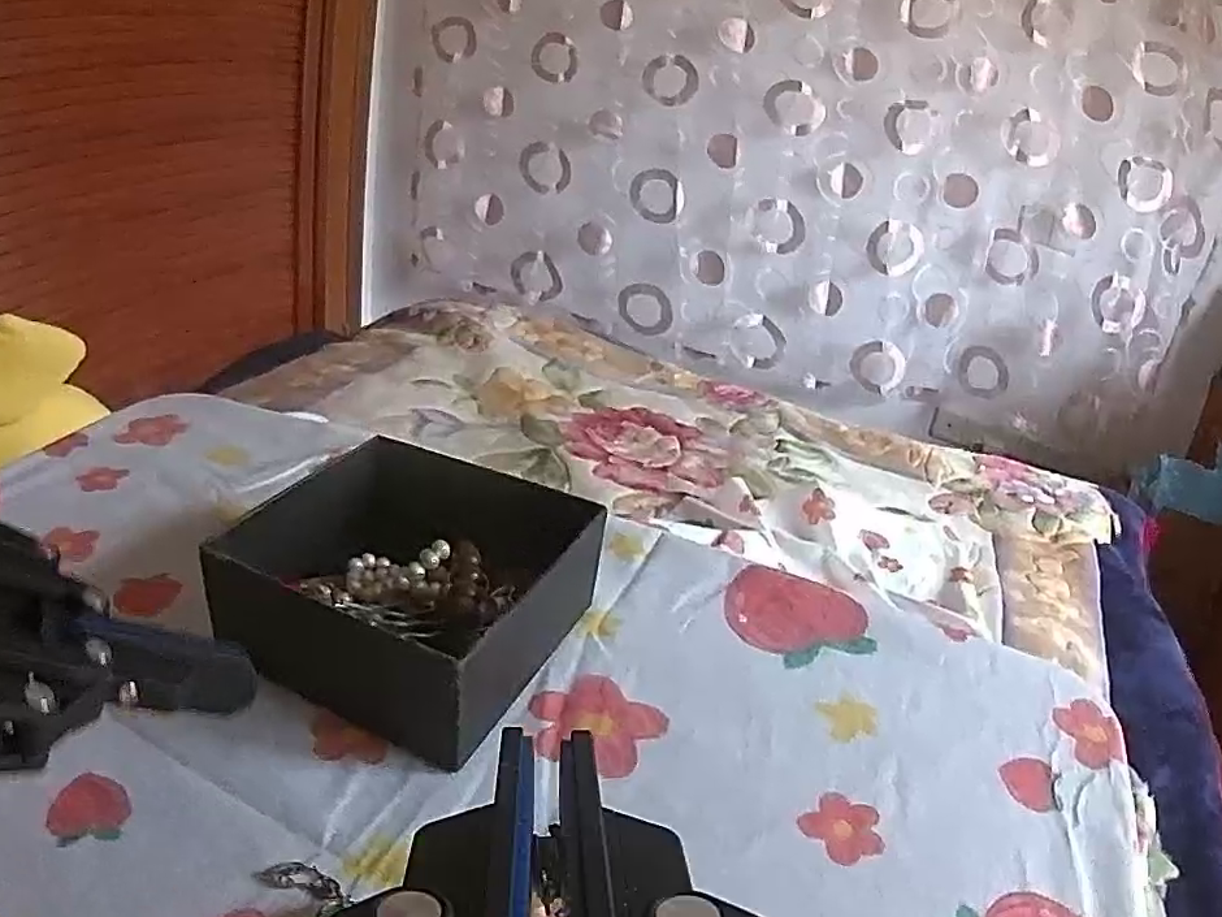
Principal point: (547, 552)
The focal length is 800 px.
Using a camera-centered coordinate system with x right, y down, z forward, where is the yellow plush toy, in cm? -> [-54.8, -15.4, 66.5]
